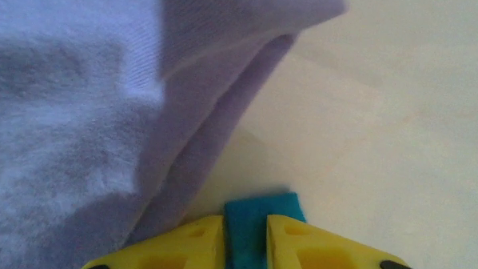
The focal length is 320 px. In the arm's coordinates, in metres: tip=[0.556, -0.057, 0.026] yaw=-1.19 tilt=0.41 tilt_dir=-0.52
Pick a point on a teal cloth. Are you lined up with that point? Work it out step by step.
Teal cloth: at (255, 230)
Where the gripper would land: (244, 231)
Error right in the image ≈ 0.001 m
Error up in the image ≈ 0.003 m
Image right, in the arm's axes = (cos(yaw), sin(yaw)) = (cos(-1.19), sin(-1.19)) = (0.372, -0.928)
Image up, in the arm's axes = (-sin(yaw), cos(yaw)) = (0.928, 0.372)
Move = error right × image right + error up × image up = 0.001 × (0.372, -0.928) + 0.003 × (0.928, 0.372) = (0.003, 0.000) m
Goal = tip + move = (0.556, -0.057) + (0.003, 0.000) = (0.559, -0.057) m
Distance to move = √(0.003² + 0.000²) = 0.003 m
Lined up (within 0.02 m)? 0.003 < 0.02, so yes
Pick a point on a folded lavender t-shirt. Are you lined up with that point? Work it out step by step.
Folded lavender t-shirt: at (95, 82)
Where the gripper would land: (244, 231)
Error right in the image ≈ -0.035 m
Error up in the image ≈ 0.047 m
Image right, in the arm's axes = (cos(yaw), sin(yaw)) = (cos(-1.19), sin(-1.19)) = (0.372, -0.928)
Image up, in the arm's axes = (-sin(yaw), cos(yaw)) = (0.928, 0.372)
Move = error right × image right + error up × image up = -0.035 × (0.372, -0.928) + 0.047 × (0.928, 0.372) = (0.031, 0.050) m
Goal = tip + move = (0.556, -0.057) + (0.031, 0.050) = (0.587, -0.007) m
Distance to move = √(0.031² + 0.050²) = 0.059 m
Lined up (within 0.02 m)? 0.059 ≥ 0.02, so no
